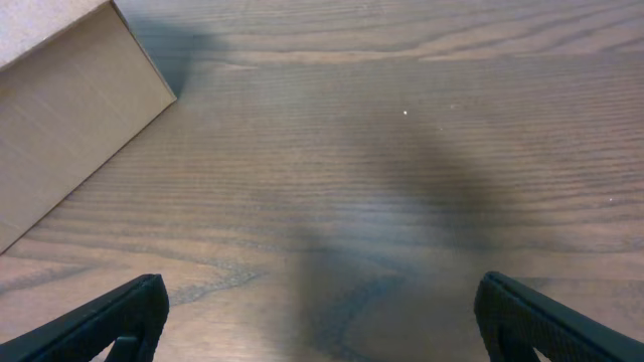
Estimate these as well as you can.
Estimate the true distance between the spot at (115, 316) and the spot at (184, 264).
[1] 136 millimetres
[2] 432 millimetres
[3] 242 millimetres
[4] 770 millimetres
1
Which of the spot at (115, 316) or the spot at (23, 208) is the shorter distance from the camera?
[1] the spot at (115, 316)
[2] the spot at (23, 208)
1
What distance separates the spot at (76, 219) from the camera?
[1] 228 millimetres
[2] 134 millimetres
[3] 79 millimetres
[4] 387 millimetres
1
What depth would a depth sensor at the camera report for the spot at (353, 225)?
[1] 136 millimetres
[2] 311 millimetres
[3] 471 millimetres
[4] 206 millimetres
4
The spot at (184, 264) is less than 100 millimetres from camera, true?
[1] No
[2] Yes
1
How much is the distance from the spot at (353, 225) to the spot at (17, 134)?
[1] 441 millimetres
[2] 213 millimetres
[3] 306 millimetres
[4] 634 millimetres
2
